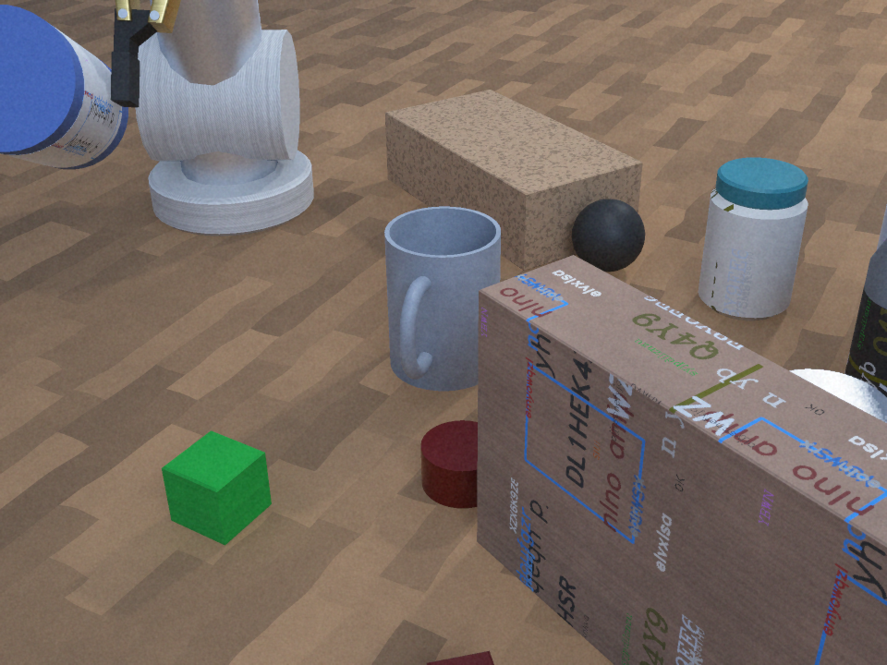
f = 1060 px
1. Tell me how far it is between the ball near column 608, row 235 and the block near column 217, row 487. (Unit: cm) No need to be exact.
38 cm
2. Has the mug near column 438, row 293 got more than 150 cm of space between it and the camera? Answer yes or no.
No
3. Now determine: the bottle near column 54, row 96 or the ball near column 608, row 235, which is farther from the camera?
The ball
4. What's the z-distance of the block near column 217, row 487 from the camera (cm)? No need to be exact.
56 cm
